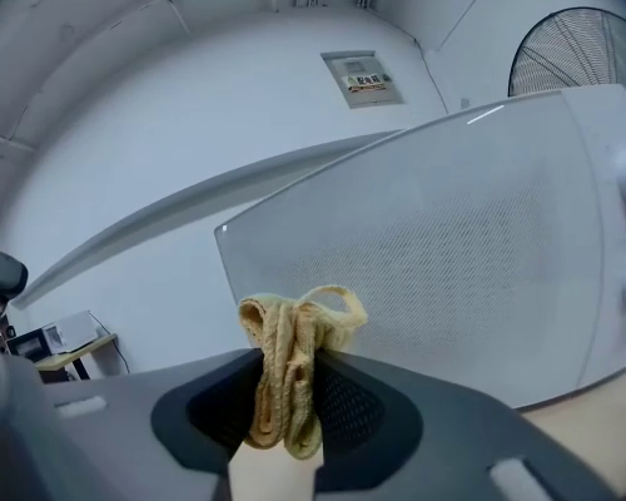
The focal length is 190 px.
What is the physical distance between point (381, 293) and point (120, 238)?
174.6 cm

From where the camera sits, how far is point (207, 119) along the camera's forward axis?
935mm

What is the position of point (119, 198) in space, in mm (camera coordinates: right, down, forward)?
(-1281, -371, 871)

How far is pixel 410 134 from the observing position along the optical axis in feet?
0.36

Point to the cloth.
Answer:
(292, 366)

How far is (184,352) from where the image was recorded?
3.523 feet

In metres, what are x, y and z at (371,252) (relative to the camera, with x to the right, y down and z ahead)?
(0.043, 0.001, 0.139)

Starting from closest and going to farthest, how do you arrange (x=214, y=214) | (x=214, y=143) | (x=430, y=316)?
(x=430, y=316) → (x=214, y=143) → (x=214, y=214)

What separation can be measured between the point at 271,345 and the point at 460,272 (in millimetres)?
127

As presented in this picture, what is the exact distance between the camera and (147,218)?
1.03 meters

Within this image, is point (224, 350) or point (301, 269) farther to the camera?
point (224, 350)

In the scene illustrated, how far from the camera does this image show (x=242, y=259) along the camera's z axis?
0.20m

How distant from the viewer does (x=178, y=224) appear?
1.07m

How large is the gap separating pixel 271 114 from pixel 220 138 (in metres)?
0.33

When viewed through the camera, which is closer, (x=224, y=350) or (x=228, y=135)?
(x=228, y=135)

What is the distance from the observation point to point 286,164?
1125mm

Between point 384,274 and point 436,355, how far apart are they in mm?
79

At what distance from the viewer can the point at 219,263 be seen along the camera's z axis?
1101 millimetres
